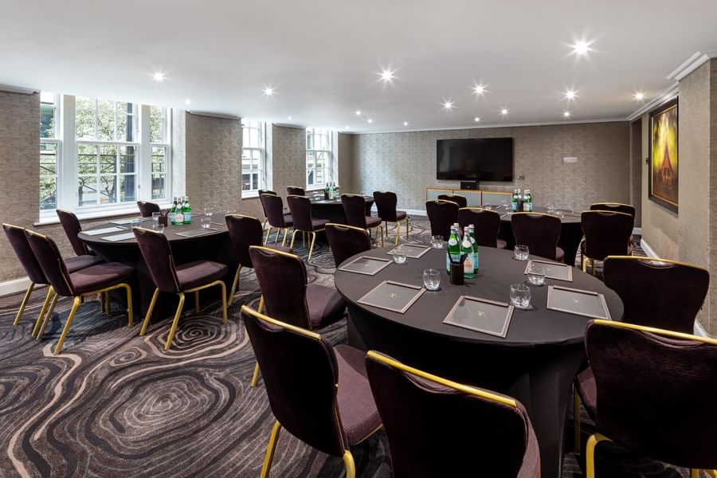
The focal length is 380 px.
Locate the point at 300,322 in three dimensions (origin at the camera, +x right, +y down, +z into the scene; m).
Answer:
(-0.34, 0.49, 2.19)

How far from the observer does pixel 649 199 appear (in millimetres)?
6203

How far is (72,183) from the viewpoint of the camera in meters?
5.40

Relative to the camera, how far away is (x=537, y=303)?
5.57ft

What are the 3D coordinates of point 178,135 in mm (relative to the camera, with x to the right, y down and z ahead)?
(-3238, -1865, 6746)

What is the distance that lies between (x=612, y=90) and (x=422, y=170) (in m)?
5.97

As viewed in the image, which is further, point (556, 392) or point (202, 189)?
point (202, 189)

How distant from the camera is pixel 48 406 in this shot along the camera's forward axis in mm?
2254

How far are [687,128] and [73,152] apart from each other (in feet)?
24.8

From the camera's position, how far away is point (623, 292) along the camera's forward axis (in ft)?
6.50

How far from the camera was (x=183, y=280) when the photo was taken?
3.06 meters

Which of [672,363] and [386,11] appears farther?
[386,11]

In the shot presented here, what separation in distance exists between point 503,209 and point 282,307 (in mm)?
3804

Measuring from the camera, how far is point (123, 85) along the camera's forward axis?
4602 mm

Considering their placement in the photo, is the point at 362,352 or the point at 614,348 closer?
the point at 614,348

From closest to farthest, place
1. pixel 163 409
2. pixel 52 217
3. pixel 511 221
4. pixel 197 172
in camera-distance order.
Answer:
pixel 163 409 → pixel 511 221 → pixel 52 217 → pixel 197 172

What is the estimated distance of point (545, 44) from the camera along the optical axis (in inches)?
123

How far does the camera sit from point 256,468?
179 centimetres

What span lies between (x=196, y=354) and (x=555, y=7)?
3.46 meters

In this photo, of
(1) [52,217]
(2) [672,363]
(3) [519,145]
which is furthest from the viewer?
(3) [519,145]

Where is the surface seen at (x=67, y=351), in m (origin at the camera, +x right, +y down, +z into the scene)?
(-2.25, 0.87, 2.90)

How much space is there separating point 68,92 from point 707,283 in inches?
259

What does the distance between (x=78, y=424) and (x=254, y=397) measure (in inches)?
37.3
